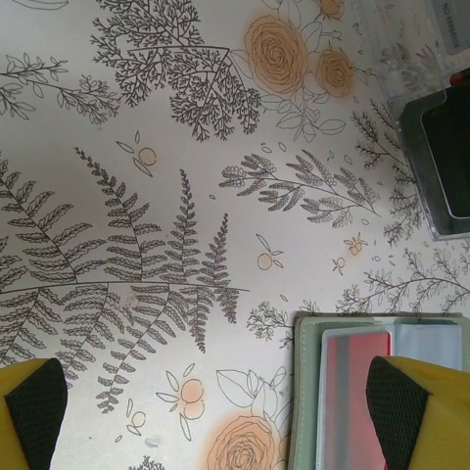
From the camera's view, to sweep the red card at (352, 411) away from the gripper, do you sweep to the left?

No

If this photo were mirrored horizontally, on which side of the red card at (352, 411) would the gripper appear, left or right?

Right

